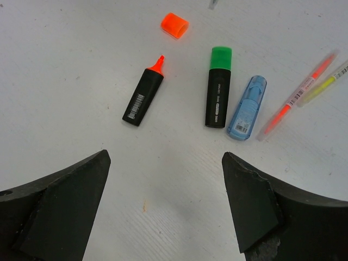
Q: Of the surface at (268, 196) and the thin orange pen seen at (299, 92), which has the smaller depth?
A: The surface at (268, 196)
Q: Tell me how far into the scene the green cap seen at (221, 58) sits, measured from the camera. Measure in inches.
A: 10.5 in
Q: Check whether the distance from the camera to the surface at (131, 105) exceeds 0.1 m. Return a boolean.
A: True
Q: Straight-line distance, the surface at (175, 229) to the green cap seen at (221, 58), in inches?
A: 8.4 in
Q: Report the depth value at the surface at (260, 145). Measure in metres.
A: 0.254 m
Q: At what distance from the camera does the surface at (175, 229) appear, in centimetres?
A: 24.2 cm
